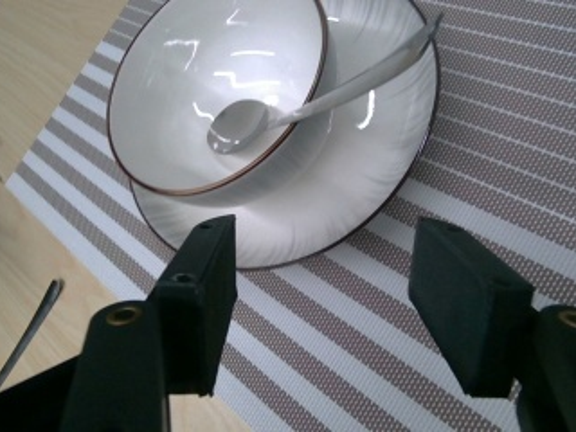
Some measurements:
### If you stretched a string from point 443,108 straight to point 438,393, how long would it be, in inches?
5.4 inches

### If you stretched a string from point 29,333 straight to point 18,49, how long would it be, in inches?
11.5 inches

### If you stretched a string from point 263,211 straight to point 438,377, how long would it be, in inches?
4.6 inches

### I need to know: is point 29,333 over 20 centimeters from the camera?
Yes

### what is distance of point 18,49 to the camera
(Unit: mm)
391 millimeters

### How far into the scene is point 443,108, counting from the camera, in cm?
20.4 centimeters

